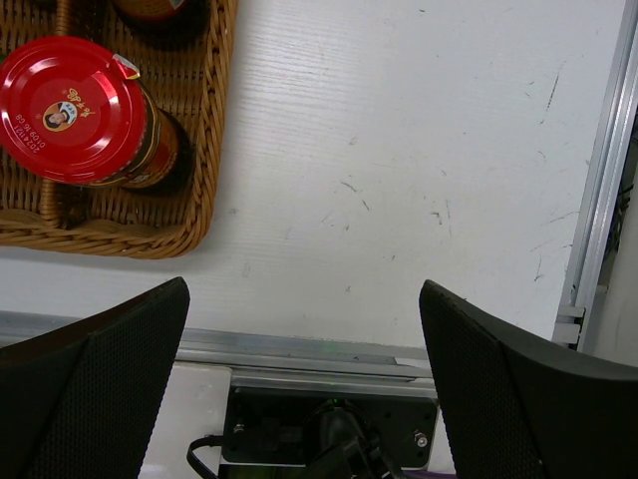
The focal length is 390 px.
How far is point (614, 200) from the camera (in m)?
0.401
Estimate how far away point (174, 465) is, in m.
0.351
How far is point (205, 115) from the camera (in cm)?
26.4
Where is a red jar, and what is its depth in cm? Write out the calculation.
Pixel: (83, 124)
Edge pixels: (92, 43), (92, 185)
Span in the image = 185 - 43 = 142 px
Physical span: about 6.3 cm
Distance = focal length * physical span / span in the image = 390 * 6.3 / 142 = 17.3 cm
